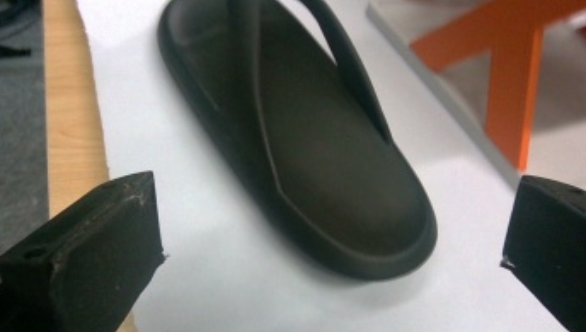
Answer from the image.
Quick sanity check: the point at x=304, y=92 more than 7in out from the camera?
yes
How much is the distance from the point at x=477, y=208 to the point at x=315, y=232? Round it.
~5in
Looking at this photo, is the point at x=295, y=179 or the point at x=443, y=7 farther from where the picture was taken?
the point at x=443, y=7
which of the point at x=491, y=252 and the point at x=315, y=232 does the camera see from farther away
the point at x=491, y=252
Distance of the point at x=361, y=196 relative to the point at x=304, y=92? Round it.
~3in
Estimate the camera's range to the point at x=477, y=208. Round it.
~9in
Q: distance between the point at x=443, y=7 and the point at x=295, y=179? Round it.
~12in
